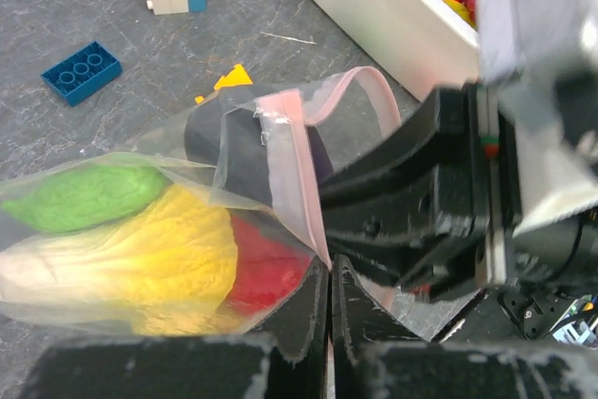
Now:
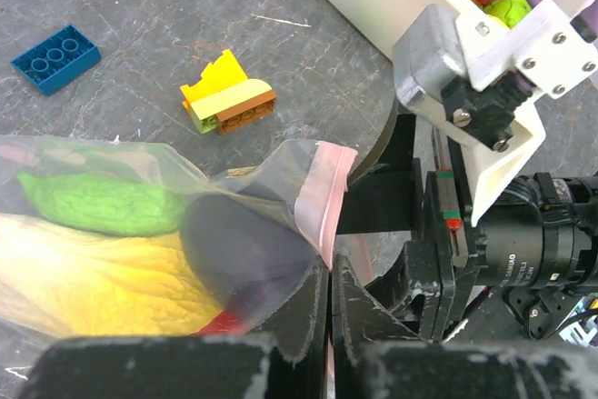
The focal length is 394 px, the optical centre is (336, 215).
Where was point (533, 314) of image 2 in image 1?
[528, 315]
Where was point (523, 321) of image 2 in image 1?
[517, 322]
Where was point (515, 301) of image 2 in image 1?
[510, 302]
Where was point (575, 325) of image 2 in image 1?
[568, 327]
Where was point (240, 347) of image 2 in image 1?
on the gripper
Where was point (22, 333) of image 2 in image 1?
[45, 324]
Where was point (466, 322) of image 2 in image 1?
[463, 322]
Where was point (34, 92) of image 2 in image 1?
[60, 102]
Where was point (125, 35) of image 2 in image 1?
[144, 51]
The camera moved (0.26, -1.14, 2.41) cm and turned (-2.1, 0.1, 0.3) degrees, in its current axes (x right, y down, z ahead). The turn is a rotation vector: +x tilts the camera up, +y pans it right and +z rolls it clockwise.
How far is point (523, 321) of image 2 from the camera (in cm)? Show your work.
Same point in image 1: (517, 322)
Lens distortion: small
With the camera's turn undone = (517, 322) rotated by (2.1, -0.1, -0.3) degrees = (515, 306)
Disparity in y = 306 - 321 = -15 px
Pixels from centre = 306 - 215 = 91 px
Depth = (focal length * move down - pixels from centre * move ahead) / disparity = (394 * (-1.14) - 91 * 2.41) / (-15) = (-449.16 - 219.31) / (-15) = -668.47 / (-15) = 44.6 cm
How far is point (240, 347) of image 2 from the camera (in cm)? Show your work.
Same point in image 1: it moves with the camera, so can't triangulate
Depth ~ 3.4 cm
